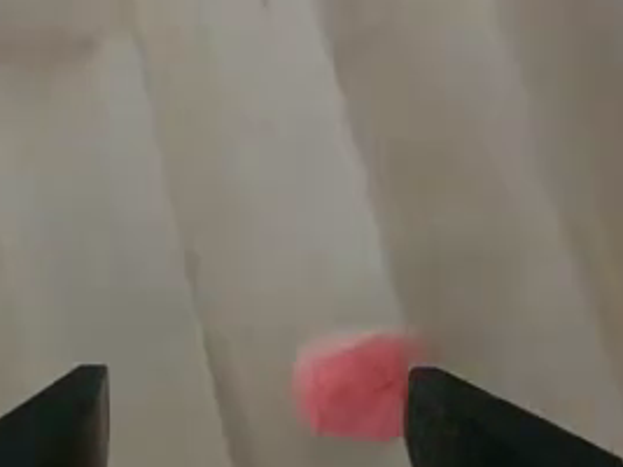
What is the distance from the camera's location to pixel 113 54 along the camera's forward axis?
0.235m

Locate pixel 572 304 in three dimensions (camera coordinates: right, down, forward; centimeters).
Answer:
(7.6, 2.2, 23.8)

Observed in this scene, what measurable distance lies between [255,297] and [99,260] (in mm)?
48

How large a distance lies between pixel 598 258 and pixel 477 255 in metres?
0.037

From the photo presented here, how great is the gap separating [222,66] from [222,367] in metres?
0.094

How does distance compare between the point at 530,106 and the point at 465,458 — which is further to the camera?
the point at 530,106

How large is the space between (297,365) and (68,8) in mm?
134

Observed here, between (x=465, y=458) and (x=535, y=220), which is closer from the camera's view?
(x=465, y=458)

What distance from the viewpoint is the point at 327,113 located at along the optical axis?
241 mm

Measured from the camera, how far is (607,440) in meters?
0.229

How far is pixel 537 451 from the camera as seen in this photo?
3.16 inches

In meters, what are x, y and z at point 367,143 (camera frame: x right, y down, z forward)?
(0.016, -0.027, 0.241)

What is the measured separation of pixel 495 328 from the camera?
0.232 meters

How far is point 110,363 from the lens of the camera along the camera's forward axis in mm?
212

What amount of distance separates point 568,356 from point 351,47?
0.114 m

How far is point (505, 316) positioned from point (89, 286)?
0.404 feet

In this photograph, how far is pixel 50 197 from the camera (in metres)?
0.221

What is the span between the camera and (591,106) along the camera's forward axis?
0.255 metres

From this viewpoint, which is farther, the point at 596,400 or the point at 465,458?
the point at 596,400

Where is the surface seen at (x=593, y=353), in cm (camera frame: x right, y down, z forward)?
(8.1, 3.6, 23.5)

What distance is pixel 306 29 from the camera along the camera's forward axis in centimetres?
24.7
